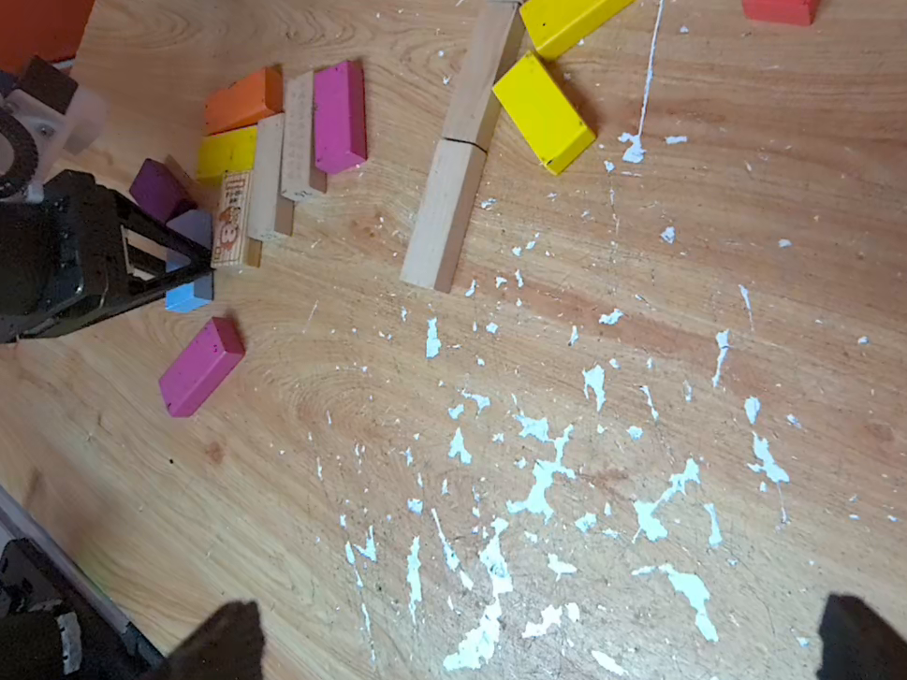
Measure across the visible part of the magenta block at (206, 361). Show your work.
Physical size ≈ 6.9 cm
Edge pixels: (166, 408), (235, 328)
Size in the image = √((235 - 166)² + (408 - 328)²) = 106 px
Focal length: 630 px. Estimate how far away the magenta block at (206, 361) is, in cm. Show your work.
Depth = focal length · physical size / size in the image = 630 · 6.9 / 106 = 41.0 cm
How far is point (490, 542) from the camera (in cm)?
30.5
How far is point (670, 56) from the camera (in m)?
0.310
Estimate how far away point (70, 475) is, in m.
0.466
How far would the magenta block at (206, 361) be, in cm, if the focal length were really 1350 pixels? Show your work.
Depth = focal length · physical size / size in the image = 1350 · 6.9 / 106 = 87.9 cm
